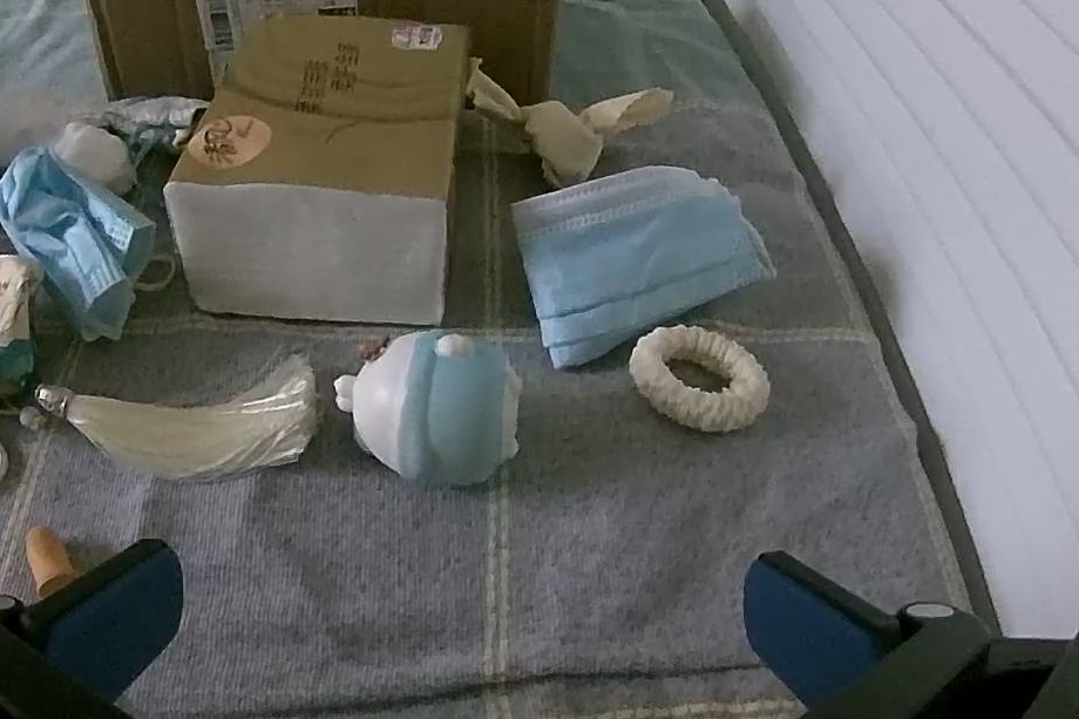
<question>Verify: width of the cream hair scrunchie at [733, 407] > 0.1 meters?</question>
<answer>no</answer>
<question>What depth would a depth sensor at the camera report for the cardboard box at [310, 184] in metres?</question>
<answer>0.271 meters</answer>
